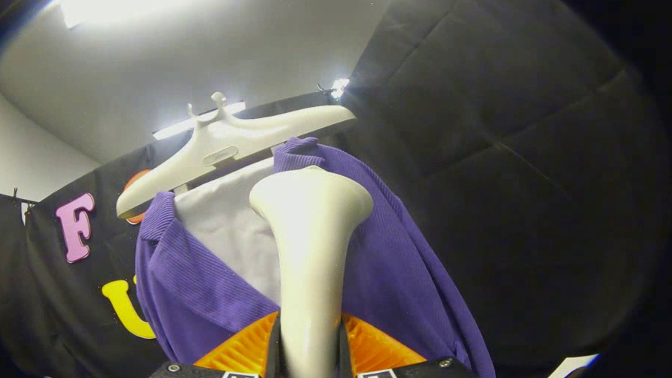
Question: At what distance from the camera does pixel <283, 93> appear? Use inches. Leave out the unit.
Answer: 101.8

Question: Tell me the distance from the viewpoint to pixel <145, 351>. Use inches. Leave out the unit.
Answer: 18.6

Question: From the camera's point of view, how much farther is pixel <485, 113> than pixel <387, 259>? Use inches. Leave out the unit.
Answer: 12.2

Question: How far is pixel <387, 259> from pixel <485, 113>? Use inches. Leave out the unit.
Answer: 22.3

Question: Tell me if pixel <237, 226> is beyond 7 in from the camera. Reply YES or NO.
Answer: YES

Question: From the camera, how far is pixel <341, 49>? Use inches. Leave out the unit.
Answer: 86.1

